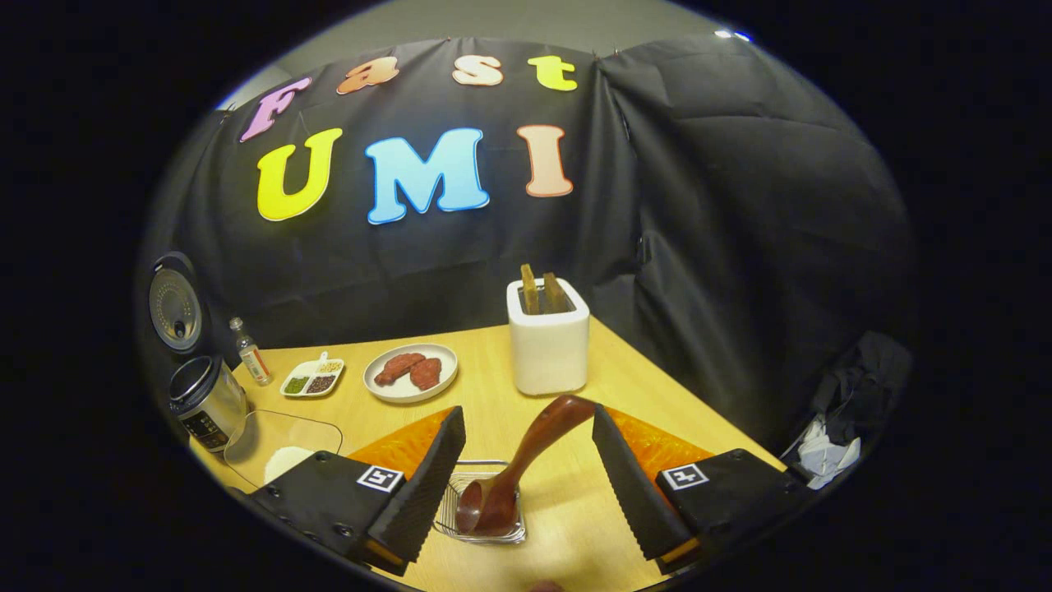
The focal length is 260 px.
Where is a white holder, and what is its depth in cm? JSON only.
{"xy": [549, 335], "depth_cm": 36.2}
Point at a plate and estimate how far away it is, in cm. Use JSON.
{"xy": [396, 393], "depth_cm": 43.6}
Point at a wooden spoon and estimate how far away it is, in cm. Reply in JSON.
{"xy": [487, 498], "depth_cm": 15.4}
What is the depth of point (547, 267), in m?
0.852
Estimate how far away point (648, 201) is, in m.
0.792
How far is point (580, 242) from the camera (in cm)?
86.0
